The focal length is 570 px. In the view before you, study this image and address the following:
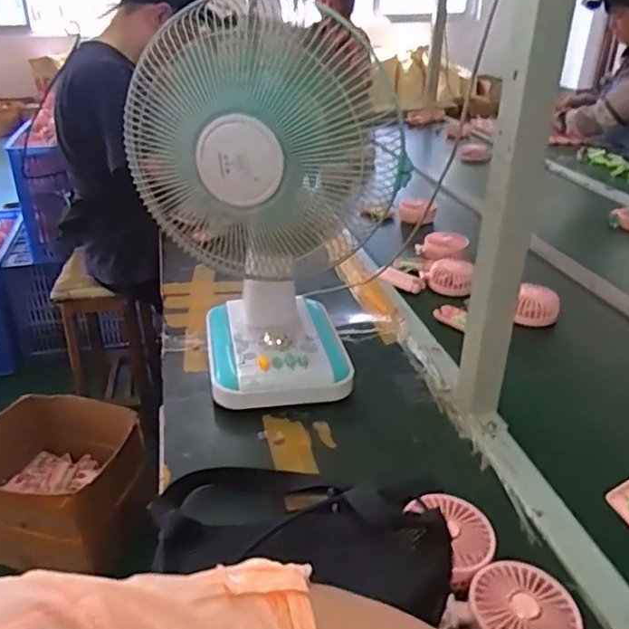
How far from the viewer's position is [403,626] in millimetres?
370

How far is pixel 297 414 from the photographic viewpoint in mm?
779

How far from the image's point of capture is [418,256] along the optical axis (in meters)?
1.160

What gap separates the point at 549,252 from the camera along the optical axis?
1.101 meters

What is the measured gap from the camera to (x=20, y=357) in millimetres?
1969

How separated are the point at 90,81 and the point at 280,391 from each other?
2.991 ft

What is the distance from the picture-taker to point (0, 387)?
1.969 metres

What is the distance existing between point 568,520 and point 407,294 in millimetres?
508

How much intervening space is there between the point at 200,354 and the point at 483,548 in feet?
1.614

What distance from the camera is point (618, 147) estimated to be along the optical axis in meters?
1.831

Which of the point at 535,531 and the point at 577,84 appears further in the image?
the point at 577,84

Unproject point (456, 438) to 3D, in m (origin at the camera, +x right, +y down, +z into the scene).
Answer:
(0.179, 0.156, 0.748)

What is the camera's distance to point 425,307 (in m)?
1.048

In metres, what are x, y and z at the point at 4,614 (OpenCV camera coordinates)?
(-0.122, 0.117, 0.220)

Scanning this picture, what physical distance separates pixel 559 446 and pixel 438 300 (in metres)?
0.315

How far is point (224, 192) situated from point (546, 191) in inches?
55.41

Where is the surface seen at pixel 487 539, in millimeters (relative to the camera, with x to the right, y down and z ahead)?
(163, 214, 569)

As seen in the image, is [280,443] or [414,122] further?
[414,122]

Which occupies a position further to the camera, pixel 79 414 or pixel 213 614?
pixel 79 414

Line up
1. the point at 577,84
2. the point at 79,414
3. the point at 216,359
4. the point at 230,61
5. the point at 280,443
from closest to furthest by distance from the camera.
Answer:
the point at 230,61
the point at 280,443
the point at 216,359
the point at 79,414
the point at 577,84

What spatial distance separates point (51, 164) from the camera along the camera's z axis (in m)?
1.710

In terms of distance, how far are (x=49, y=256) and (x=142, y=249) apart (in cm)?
69.6

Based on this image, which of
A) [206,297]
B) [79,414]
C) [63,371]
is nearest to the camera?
[206,297]
